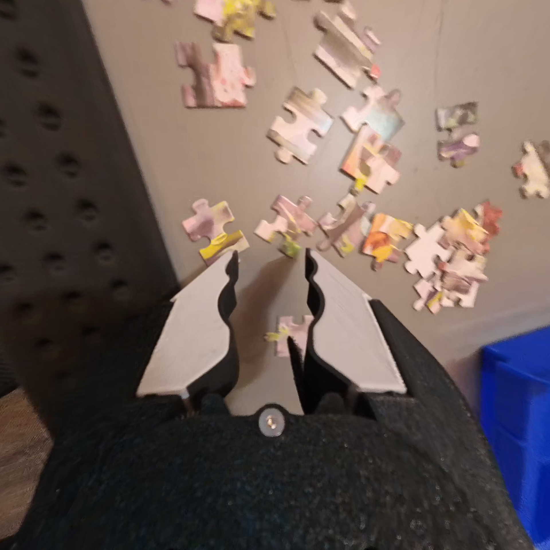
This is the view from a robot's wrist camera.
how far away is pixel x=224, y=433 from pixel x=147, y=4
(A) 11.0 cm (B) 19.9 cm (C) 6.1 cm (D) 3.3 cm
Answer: B
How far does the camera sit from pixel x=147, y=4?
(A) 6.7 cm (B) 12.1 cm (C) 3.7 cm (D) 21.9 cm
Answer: B
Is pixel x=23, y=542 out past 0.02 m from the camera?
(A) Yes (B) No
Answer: A
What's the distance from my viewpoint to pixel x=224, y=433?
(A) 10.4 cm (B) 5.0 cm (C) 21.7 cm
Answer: B
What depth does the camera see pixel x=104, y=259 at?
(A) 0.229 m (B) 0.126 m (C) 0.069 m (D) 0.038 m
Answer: B
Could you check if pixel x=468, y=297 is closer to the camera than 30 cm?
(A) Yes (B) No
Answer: A
